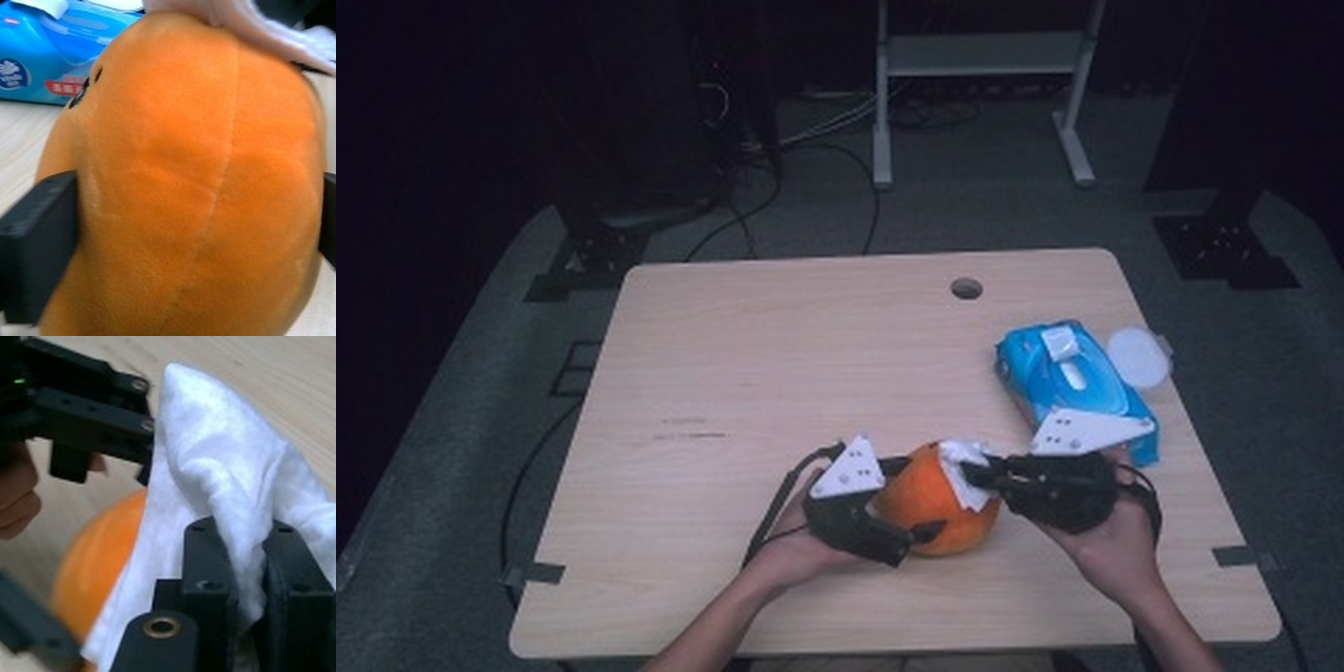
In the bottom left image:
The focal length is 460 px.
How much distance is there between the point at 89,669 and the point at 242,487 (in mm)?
76

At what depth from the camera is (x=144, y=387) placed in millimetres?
211

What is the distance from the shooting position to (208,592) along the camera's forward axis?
7.2 cm

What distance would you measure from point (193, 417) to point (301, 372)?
1.052 feet

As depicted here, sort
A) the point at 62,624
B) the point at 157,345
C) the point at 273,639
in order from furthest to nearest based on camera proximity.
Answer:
the point at 157,345 > the point at 62,624 > the point at 273,639

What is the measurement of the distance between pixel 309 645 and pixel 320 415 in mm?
319

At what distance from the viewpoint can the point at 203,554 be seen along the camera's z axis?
0.085m

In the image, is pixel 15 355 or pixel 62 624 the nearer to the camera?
pixel 62 624

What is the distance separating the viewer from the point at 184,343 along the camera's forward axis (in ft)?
1.512

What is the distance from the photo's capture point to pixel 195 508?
112mm

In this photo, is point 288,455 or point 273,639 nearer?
point 273,639

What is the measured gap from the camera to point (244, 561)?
8.8 cm

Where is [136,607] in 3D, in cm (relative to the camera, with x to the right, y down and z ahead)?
(-0.7, 2.5, 10.9)

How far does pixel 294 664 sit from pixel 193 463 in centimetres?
5.2

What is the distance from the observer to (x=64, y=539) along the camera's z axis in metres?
0.292

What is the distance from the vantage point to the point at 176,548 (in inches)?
4.33

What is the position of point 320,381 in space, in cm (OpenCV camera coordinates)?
(13.3, -10.6, 39.6)

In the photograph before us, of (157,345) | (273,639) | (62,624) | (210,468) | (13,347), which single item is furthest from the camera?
(157,345)

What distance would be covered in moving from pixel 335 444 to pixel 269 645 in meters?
0.285

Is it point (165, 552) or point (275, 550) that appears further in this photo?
point (165, 552)

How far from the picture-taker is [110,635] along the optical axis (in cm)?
10.9

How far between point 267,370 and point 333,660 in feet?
1.259

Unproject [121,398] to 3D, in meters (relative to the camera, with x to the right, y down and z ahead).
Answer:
(-0.020, -0.046, 0.204)
